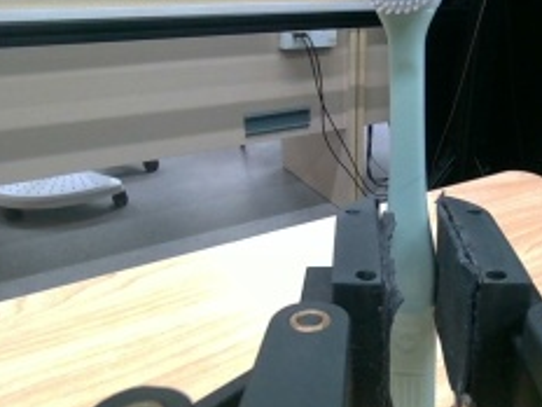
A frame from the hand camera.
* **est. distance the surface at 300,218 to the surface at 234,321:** 145.9 cm
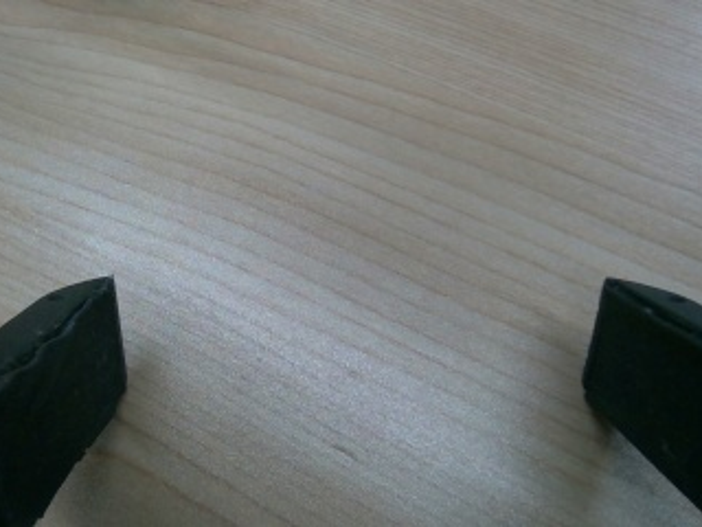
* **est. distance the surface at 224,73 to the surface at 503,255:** 9.0 cm
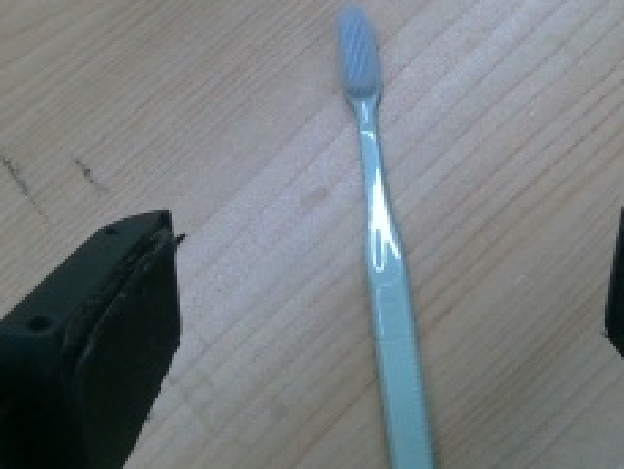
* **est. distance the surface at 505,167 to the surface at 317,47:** 7.2 cm
